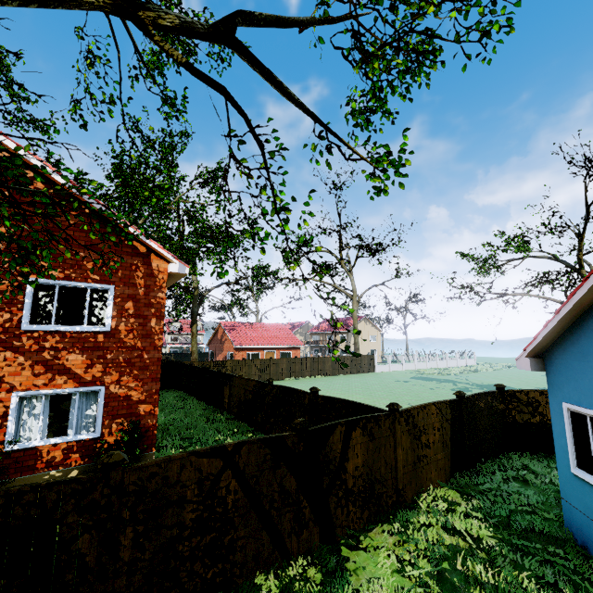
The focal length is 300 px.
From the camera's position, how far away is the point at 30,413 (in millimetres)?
7859

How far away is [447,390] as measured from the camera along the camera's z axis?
2586 cm

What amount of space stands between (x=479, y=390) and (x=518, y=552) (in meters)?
23.7

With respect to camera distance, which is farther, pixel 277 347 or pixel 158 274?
pixel 277 347

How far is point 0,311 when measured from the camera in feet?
25.2

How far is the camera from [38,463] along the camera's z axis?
773 centimetres

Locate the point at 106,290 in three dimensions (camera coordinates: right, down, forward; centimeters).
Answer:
(-590, -19, 919)

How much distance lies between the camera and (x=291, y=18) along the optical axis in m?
3.68

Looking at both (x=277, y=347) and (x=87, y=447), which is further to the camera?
(x=277, y=347)

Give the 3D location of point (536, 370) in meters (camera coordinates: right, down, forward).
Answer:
(5.68, 1.75, 7.04)

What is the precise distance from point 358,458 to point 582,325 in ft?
17.6

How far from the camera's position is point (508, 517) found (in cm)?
700

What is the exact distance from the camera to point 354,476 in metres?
6.75

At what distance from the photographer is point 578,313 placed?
5.84 metres

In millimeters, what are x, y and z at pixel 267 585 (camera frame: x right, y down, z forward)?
(-501, 4951, 5086)

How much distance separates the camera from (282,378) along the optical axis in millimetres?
32750

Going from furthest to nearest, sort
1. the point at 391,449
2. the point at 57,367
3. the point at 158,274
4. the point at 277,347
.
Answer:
the point at 277,347, the point at 158,274, the point at 57,367, the point at 391,449

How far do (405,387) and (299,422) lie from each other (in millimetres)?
24325

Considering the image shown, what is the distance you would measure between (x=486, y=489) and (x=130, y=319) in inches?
456

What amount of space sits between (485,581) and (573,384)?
411 cm

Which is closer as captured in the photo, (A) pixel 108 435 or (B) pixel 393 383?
(A) pixel 108 435

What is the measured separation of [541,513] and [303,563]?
5.99 meters

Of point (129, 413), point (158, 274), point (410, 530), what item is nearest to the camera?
point (410, 530)
